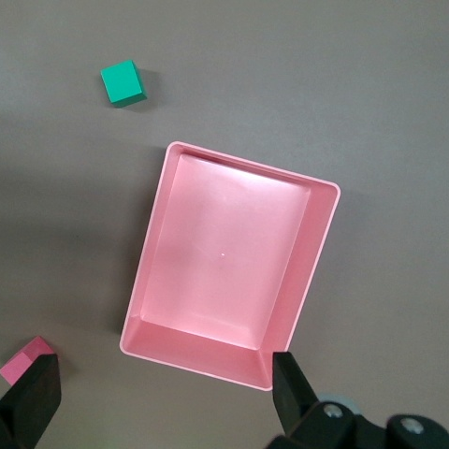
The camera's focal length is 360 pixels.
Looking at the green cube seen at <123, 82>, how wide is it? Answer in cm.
5.3 centimeters

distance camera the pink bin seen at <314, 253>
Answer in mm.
513 millimeters

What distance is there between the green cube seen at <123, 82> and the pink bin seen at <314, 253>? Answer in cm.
36.8 centimeters

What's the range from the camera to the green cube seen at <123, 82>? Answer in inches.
20.6 inches

